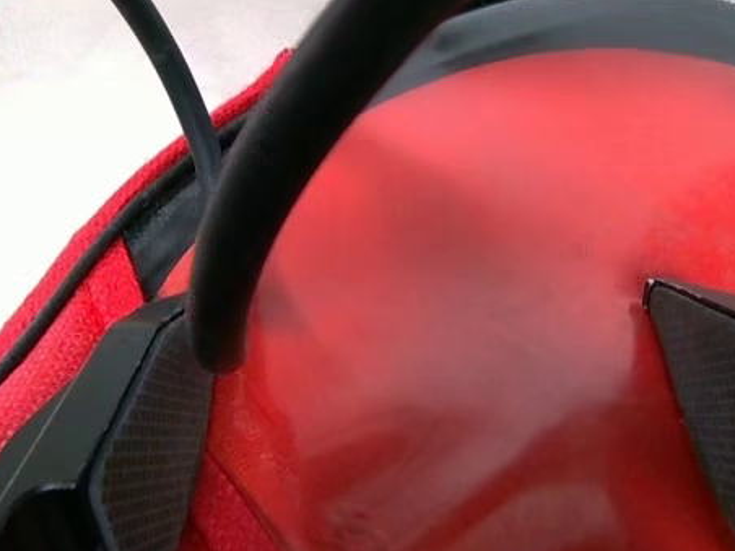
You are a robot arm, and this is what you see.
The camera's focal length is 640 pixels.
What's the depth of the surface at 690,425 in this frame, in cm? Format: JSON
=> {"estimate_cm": 8.8}
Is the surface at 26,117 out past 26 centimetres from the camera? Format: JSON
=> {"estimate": false}
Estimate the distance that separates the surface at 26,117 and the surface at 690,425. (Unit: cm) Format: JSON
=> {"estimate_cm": 14.0}
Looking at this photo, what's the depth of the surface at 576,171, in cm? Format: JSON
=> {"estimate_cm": 11.3}
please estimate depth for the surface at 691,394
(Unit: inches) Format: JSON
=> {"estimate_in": 3.5}
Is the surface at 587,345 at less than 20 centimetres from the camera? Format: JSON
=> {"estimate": true}
